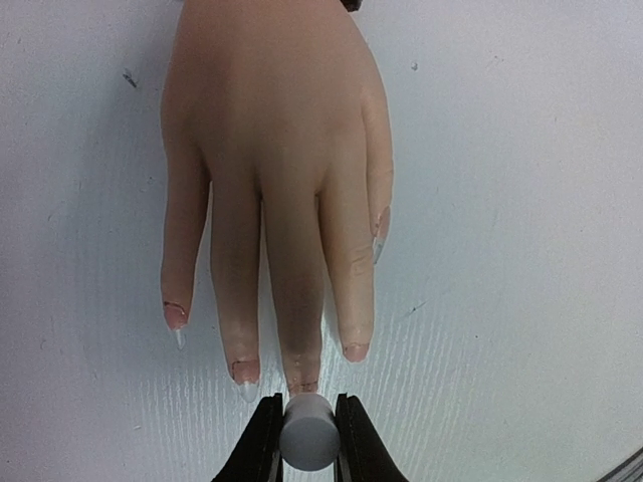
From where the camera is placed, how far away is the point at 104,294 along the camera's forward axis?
122 millimetres

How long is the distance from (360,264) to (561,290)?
15.7cm

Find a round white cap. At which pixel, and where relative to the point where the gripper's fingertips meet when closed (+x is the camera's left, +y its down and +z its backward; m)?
(306, 439), offset (0.002, -0.005, 0.025)

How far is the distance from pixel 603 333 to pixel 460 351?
0.156 meters

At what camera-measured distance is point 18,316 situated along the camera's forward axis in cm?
11.2

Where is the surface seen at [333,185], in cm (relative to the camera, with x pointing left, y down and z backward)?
(-0.6, -1.6, -10.8)

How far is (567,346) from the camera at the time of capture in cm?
18.2

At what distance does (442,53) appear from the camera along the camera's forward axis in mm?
154

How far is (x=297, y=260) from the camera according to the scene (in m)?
0.106

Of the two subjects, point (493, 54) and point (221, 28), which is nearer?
point (221, 28)

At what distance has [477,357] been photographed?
16.3cm

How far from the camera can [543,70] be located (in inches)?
6.77

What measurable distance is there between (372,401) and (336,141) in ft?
0.393

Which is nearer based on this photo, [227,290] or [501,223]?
[227,290]

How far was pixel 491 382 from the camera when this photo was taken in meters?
0.166

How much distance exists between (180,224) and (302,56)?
0.218 ft

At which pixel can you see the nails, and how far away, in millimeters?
(245, 375), 114 millimeters

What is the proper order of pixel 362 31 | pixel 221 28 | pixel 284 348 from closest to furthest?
pixel 221 28 → pixel 284 348 → pixel 362 31

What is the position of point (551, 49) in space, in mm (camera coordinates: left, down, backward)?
(-166, -129, -175)
